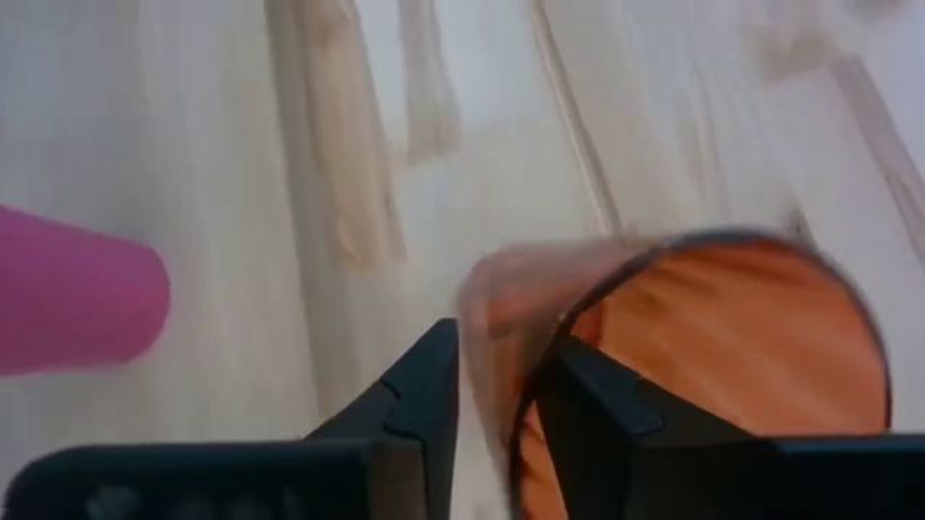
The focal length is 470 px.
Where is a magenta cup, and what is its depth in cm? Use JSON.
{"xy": [84, 283], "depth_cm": 18.5}
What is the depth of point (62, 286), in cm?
17.6
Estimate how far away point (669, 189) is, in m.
0.22
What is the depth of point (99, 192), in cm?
25.1
